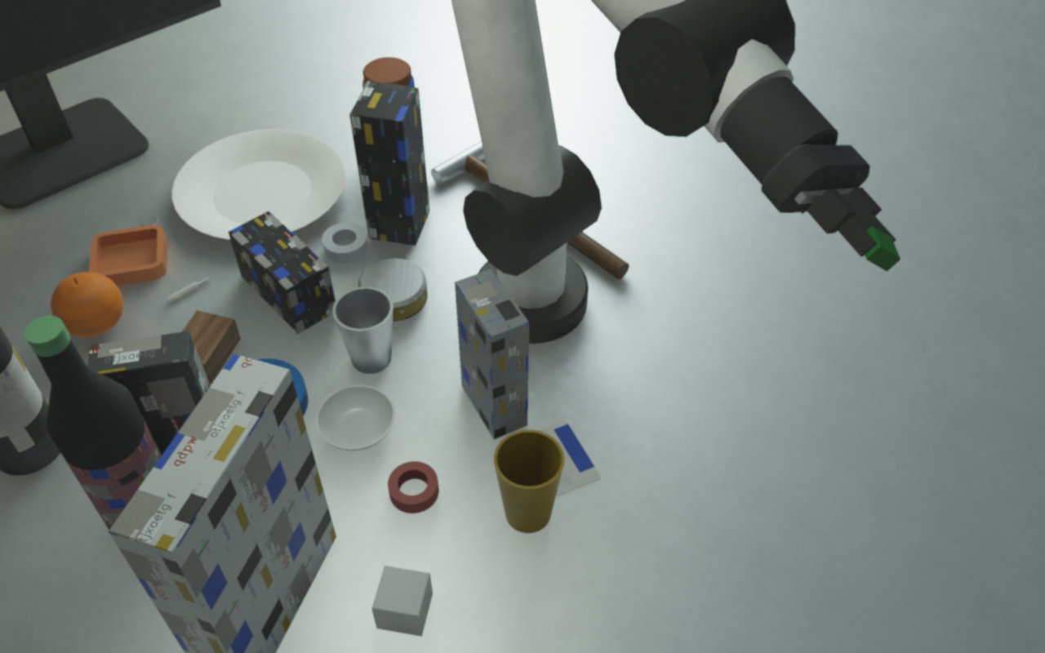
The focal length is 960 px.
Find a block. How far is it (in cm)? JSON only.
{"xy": [402, 601], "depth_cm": 90.4}
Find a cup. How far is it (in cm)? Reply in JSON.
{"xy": [528, 468], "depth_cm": 100.2}
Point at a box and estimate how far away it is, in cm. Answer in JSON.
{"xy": [391, 162], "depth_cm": 118.7}
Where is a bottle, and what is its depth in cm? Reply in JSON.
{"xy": [92, 422], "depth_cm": 84.2}
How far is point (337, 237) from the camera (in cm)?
128.6
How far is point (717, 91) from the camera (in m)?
0.79
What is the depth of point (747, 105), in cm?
78.8
